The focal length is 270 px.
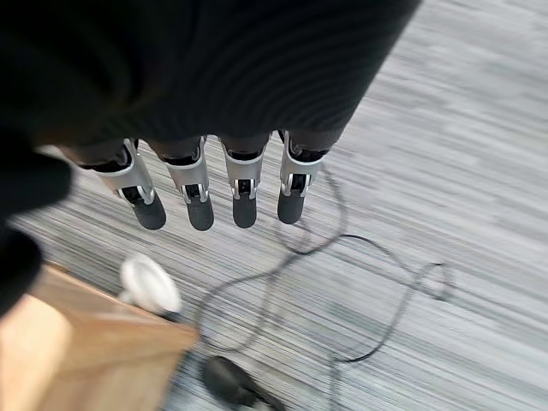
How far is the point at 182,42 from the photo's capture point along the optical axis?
0.05 m

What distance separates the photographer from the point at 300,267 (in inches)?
28.93

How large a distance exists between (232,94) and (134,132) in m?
0.03

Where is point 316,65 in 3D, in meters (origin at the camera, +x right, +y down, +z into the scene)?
(0.012, -0.034, 0.060)

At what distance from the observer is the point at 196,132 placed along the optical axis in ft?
0.23

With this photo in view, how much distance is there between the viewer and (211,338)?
680 mm

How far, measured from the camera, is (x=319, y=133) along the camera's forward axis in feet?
0.29

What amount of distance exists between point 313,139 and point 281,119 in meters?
0.03

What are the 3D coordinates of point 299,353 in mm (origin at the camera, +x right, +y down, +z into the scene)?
(94, 331, 668)

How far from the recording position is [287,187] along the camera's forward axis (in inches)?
5.61

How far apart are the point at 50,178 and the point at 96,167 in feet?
0.14

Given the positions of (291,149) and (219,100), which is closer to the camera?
(219,100)

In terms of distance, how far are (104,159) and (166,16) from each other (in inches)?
2.54

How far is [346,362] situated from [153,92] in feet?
2.45

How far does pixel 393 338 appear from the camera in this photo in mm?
673

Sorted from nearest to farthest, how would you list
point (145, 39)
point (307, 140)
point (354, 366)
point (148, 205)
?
point (145, 39) < point (307, 140) < point (148, 205) < point (354, 366)

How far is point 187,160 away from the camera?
0.410 ft

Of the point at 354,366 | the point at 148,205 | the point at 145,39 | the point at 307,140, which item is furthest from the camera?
the point at 354,366

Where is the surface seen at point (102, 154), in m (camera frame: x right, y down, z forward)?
(-0.053, -0.021, 0.090)

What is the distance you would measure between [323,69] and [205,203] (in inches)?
4.54

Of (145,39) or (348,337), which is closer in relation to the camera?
(145,39)

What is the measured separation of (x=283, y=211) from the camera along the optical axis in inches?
6.52
